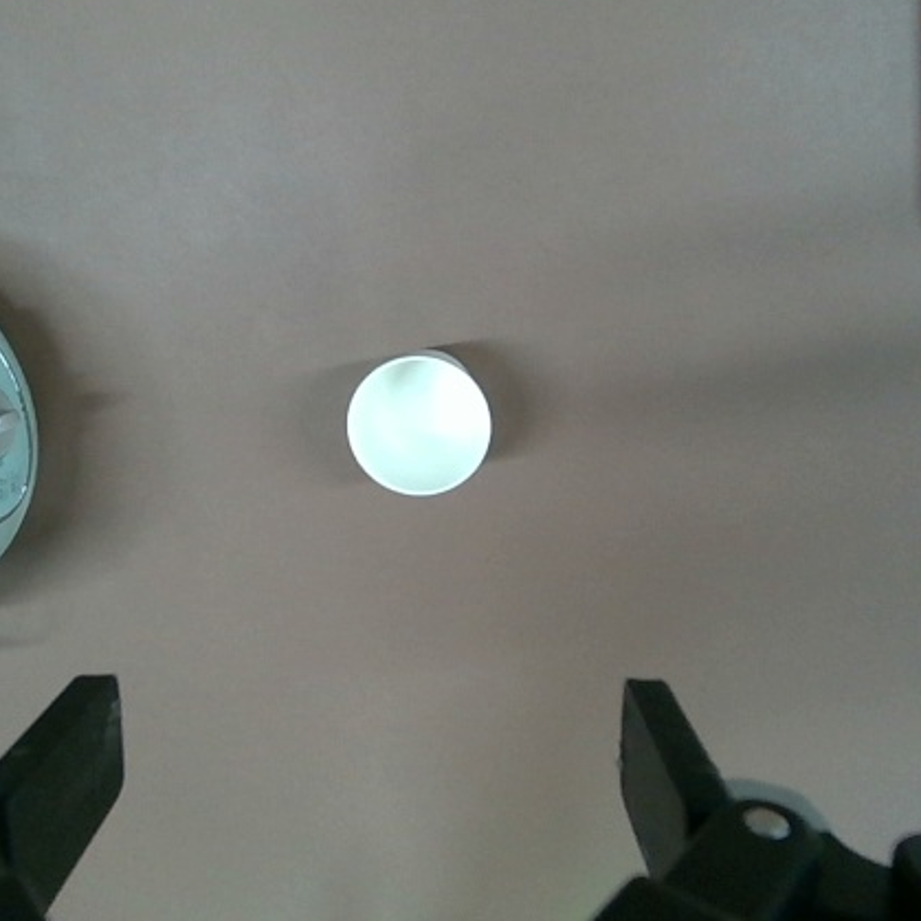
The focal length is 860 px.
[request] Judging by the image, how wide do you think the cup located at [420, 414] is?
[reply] Close to 8.2 centimeters.
